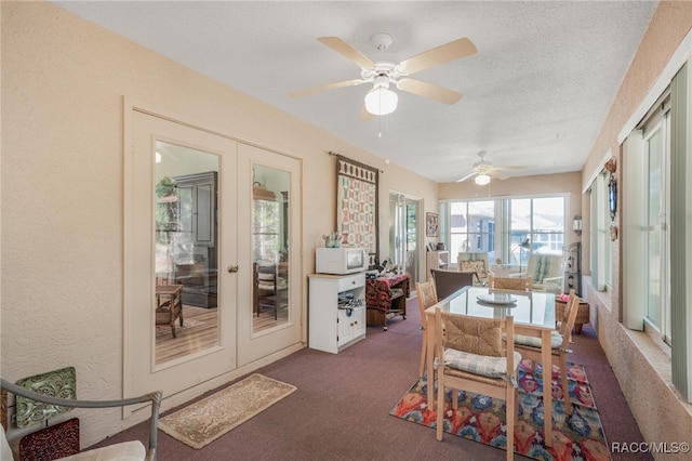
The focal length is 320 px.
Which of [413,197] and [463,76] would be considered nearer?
[463,76]

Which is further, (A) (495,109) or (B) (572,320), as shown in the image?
(A) (495,109)

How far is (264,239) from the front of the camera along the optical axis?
11.4 ft

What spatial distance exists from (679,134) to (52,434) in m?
3.64

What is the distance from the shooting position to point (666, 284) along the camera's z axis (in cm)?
219

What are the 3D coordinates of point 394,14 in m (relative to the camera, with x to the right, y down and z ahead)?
(0.29, -1.31, 1.96)

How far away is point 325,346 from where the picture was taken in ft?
12.4

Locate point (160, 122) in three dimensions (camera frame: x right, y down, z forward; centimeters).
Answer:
(-144, -84, 252)

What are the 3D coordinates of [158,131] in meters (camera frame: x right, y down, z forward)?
(-1.45, -0.77, 2.50)

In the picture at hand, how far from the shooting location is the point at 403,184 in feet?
21.2

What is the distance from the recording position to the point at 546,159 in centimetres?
569

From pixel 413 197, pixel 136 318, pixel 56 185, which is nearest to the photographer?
pixel 56 185

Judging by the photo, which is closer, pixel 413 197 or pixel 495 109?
pixel 495 109

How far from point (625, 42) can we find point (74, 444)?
435 cm

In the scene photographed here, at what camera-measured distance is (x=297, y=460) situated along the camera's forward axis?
196 cm

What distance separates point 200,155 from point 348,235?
2354 millimetres

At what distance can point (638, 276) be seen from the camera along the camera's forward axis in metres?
2.62

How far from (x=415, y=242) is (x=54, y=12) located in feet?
21.5

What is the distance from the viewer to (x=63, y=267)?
6.49 ft

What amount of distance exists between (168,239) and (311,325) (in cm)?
195

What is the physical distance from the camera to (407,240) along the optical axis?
7.01 metres

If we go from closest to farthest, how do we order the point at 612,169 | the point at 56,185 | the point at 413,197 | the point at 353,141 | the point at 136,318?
the point at 56,185, the point at 136,318, the point at 612,169, the point at 353,141, the point at 413,197

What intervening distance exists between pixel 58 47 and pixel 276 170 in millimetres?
1951
